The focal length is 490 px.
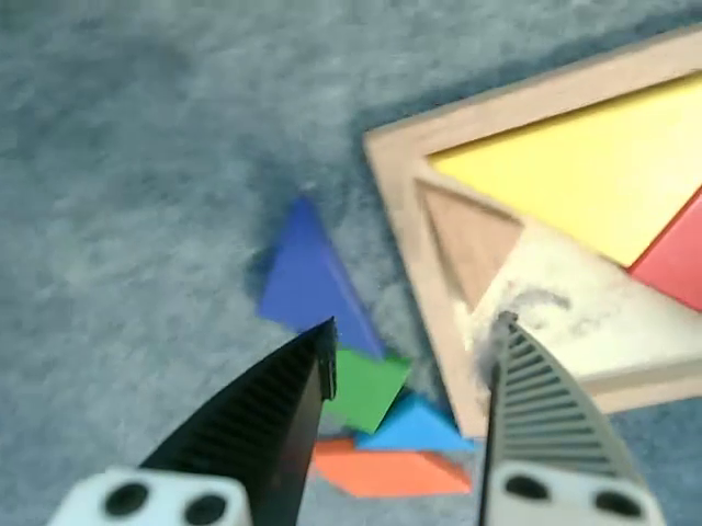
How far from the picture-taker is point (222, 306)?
177mm

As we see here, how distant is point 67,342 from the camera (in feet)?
0.618

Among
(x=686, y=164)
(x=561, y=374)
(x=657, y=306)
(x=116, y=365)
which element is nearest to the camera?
(x=561, y=374)

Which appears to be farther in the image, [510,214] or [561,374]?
[510,214]

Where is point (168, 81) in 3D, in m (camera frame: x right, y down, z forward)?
(-0.052, -0.052, 0.141)

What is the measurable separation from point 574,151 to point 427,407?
10.5cm

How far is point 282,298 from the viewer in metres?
0.164

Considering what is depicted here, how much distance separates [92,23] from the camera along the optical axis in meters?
0.135

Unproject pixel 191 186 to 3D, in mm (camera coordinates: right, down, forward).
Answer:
(-50, -25, 156)

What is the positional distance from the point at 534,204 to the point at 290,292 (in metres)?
0.080

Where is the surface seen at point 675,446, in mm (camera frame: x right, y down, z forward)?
(129, 72, 197)

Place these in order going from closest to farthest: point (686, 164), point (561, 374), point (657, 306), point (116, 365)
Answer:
point (561, 374)
point (686, 164)
point (657, 306)
point (116, 365)

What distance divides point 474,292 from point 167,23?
0.390 feet

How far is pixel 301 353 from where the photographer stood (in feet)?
0.382

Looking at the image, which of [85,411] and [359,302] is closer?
[359,302]

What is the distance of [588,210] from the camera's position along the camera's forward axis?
0.143 metres

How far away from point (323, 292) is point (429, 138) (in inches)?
2.33

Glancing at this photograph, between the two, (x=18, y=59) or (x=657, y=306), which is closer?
(x=18, y=59)

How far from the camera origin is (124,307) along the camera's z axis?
0.589ft

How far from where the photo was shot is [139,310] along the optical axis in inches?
7.09

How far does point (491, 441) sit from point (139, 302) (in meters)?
0.138

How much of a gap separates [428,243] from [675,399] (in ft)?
0.355

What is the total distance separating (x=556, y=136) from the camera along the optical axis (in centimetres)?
13.4
